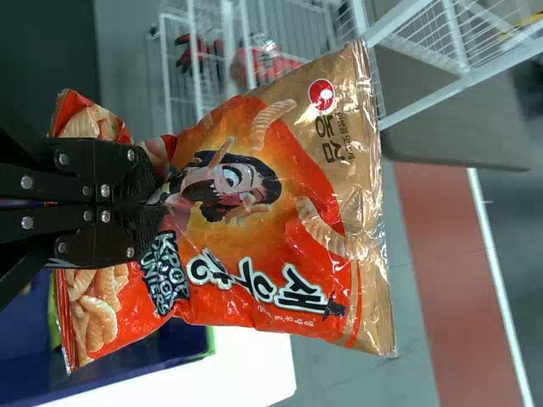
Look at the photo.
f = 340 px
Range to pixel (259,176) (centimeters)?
15.9 centimeters

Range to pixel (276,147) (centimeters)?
15.8 centimeters

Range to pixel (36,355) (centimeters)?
37.7 centimeters

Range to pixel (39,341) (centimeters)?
39.0 centimeters

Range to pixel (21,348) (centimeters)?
37.9 centimeters

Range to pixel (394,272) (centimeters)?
162.1 centimeters

